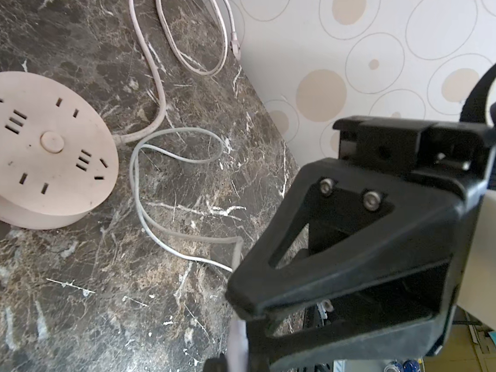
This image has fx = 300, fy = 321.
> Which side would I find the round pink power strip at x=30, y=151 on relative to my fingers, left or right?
left
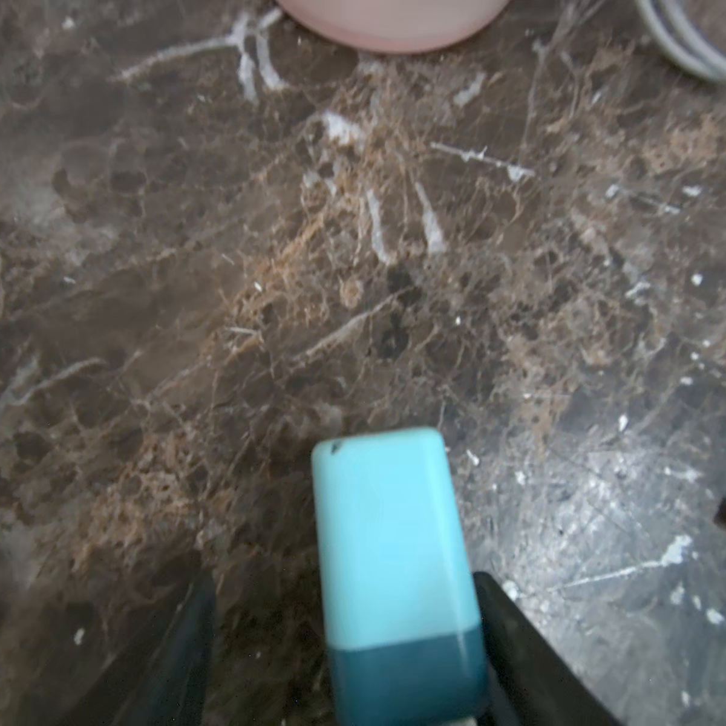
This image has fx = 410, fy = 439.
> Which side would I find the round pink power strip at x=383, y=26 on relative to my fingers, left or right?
right
